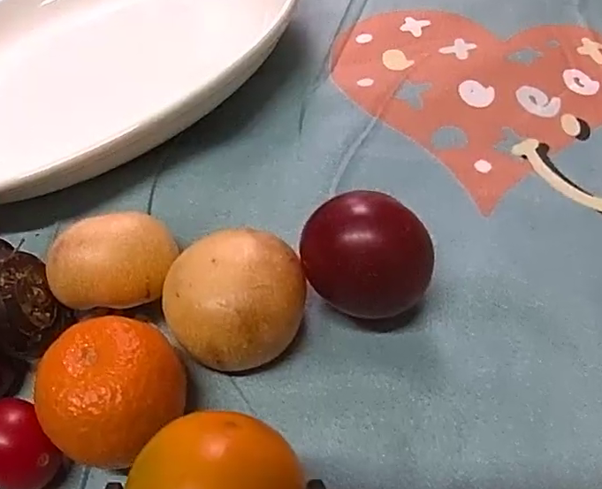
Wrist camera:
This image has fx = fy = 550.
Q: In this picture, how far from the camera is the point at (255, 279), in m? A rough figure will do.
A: 0.16 meters
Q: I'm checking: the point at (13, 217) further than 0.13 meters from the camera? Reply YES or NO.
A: YES
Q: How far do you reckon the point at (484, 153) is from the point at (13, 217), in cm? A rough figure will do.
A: 21 centimeters
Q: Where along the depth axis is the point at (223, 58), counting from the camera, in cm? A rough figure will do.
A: 27 centimeters
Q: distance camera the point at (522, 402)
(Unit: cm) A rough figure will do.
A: 15 centimeters
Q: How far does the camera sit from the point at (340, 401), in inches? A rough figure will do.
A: 6 inches
